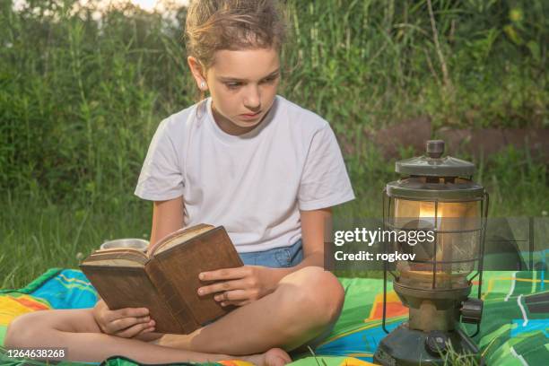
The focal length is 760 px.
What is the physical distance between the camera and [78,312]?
8.68 ft

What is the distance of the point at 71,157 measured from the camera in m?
4.88

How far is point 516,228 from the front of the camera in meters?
3.83

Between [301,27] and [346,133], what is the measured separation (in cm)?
81

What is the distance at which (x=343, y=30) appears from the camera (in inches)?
213

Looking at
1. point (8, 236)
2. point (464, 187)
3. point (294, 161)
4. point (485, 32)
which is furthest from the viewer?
point (485, 32)

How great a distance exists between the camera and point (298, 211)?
2873 mm

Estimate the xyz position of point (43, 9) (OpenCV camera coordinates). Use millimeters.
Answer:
(-1526, -1147, 5051)

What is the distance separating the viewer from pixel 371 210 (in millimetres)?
4516

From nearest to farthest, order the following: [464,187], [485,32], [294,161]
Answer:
[464,187]
[294,161]
[485,32]

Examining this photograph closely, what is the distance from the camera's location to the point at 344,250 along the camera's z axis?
12.5 ft

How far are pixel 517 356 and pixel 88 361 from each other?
52.7 inches

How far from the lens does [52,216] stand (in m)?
4.46

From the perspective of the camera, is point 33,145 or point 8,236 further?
point 33,145

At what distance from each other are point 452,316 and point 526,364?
0.27m

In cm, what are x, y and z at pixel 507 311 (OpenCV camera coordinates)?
(81, 45, 265)

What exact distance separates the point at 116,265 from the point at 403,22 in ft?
14.5

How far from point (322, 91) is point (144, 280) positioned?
3162 millimetres

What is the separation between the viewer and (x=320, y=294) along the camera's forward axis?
2.36 metres

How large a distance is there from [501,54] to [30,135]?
12.6ft

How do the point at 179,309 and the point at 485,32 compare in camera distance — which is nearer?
the point at 179,309

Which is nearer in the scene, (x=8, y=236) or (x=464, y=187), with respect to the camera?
(x=464, y=187)

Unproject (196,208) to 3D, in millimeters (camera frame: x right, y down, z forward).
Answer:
(-296, 97, 2887)
